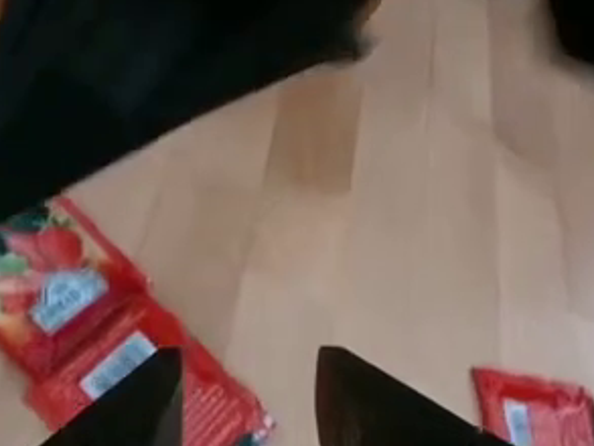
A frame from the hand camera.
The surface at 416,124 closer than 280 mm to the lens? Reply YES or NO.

NO

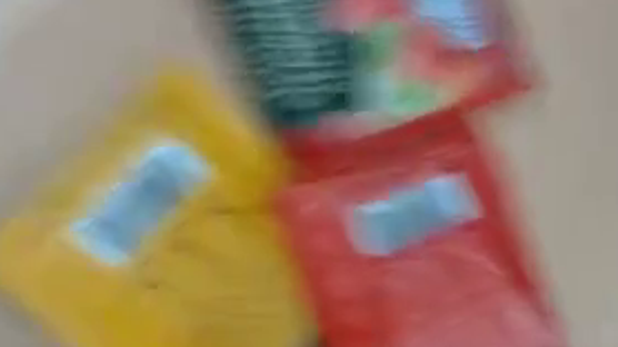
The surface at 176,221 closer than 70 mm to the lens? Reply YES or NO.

NO

